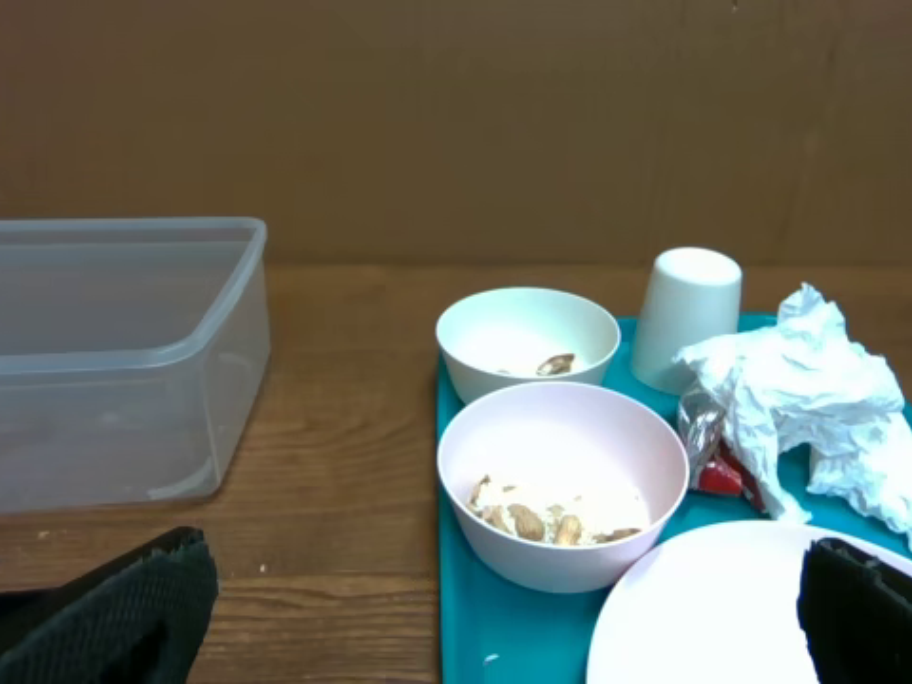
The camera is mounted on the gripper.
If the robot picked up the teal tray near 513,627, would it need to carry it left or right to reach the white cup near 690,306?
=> right
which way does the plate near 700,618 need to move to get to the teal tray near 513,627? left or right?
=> left
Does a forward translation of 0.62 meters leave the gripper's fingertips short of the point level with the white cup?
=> no
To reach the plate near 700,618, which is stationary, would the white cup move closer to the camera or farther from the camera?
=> closer
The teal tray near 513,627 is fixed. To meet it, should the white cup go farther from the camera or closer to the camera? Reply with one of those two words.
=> closer
